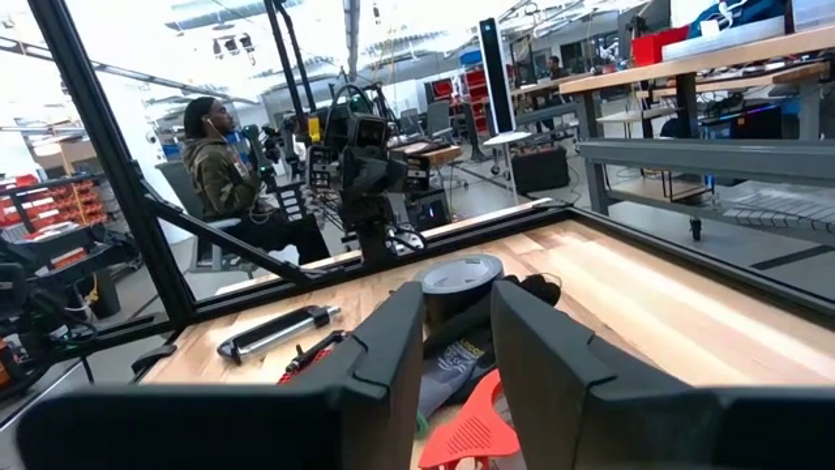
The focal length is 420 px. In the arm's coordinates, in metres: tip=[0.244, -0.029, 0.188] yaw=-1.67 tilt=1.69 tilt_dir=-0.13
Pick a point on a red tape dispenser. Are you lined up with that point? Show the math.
Red tape dispenser: at (476, 438)
Going straight down, the gripper lands: below the picture
Error right in the picture ≈ -0.006 m
Error up in the picture ≈ 0.120 m
Picture right, in the arm's axes = (cos(yaw), sin(yaw)) = (cos(-1.67), sin(-1.67)) = (-0.099, -0.995)
Picture up, in the arm's axes = (-sin(yaw), cos(yaw)) = (0.995, -0.099)
Move = error right × picture right + error up × picture up = -0.006 × (-0.099, -0.995) + 0.120 × (0.995, -0.099) = (0.120, -0.006) m
Target = tip + move = (0.244, -0.029) + (0.120, -0.006) = (0.364, -0.035) m
Distance to move = √(0.120² + (-0.006)²) = 0.120 m
Lined up (within 0.02 m)? 0.120 ≥ 0.02, so no
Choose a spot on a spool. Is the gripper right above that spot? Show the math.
Spool: at (450, 273)
Going straight down, the gripper lands: below the picture
Error right in the picture ≈ 0.002 m
Error up in the picture ≈ 0.394 m
Picture right, in the arm's axes = (cos(yaw), sin(yaw)) = (cos(-1.67), sin(-1.67)) = (-0.099, -0.995)
Picture up, in the arm's axes = (-sin(yaw), cos(yaw)) = (0.995, -0.099)
Move = error right × picture right + error up × picture up = 0.002 × (-0.099, -0.995) + 0.394 × (0.995, -0.099) = (0.392, -0.041) m
Target = tip + move = (0.244, -0.029) + (0.392, -0.041) = (0.636, -0.070) m
Distance to move = √(0.392² + (-0.041)²) = 0.394 m
Lined up (within 0.02 m)? 0.394 ≥ 0.02, so no
